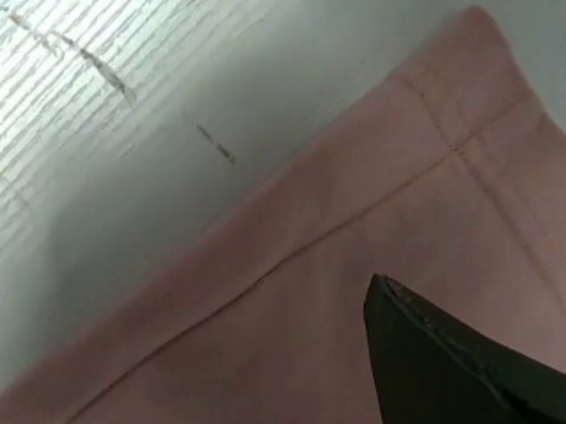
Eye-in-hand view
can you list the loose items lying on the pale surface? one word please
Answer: cloth
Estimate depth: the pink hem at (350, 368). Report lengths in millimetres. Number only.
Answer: 193
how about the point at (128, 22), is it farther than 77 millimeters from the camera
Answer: yep
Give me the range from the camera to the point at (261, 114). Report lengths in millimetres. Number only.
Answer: 176
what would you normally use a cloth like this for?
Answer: wiping or drying things
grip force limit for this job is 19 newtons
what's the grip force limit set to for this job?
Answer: 19 newtons
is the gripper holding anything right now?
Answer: no, the dark finger is over the fabric but doesn't seem to be gripping anything.
